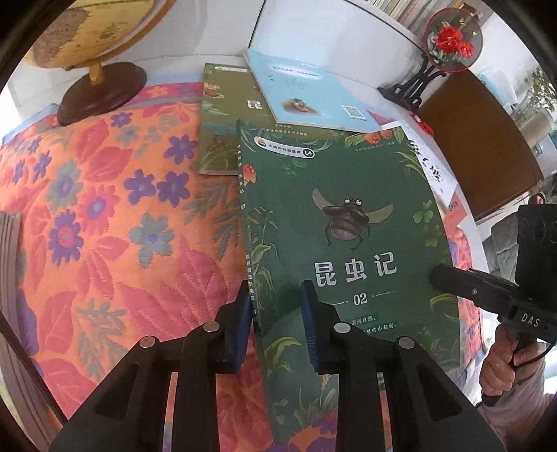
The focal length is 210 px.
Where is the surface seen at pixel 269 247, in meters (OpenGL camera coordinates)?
(-0.004, -0.010, -0.132)

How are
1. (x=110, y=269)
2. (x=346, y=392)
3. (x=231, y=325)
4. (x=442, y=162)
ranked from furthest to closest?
(x=442, y=162) → (x=110, y=269) → (x=231, y=325) → (x=346, y=392)

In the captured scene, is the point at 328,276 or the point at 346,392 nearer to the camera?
the point at 346,392

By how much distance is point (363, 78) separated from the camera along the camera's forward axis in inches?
14.59

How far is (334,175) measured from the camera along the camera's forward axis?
0.17 m

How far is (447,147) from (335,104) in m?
0.40

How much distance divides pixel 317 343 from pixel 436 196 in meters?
0.31

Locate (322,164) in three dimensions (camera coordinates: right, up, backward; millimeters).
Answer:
(40, 57, -174)

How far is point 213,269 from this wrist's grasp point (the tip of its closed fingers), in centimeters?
4.3

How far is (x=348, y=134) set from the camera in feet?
0.75

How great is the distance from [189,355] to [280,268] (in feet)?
0.26

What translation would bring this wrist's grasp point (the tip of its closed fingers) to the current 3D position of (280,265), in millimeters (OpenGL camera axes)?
(2, 14, 0)

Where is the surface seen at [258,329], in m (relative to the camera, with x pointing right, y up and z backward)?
(-0.010, -0.054, -0.107)

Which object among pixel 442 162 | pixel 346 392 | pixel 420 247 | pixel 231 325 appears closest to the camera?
pixel 346 392

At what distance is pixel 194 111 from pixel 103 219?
5.44 inches

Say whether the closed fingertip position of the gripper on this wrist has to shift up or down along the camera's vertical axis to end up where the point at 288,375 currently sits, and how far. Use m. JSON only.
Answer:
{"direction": "down", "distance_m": 0.046}

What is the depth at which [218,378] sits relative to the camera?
11.0 cm

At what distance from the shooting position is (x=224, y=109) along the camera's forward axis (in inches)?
7.55

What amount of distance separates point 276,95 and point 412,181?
184 mm

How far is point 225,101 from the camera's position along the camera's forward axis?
0.652 ft

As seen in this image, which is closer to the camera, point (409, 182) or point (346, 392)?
point (346, 392)

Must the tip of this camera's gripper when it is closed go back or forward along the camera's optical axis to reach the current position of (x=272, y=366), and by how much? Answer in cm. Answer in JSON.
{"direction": "back", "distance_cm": 3.1}

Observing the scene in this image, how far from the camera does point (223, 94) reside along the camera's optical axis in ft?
0.67

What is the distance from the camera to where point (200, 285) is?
12.9 cm

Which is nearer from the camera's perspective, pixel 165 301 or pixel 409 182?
pixel 165 301

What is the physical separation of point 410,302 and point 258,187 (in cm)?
13.9

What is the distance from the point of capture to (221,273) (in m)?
0.14
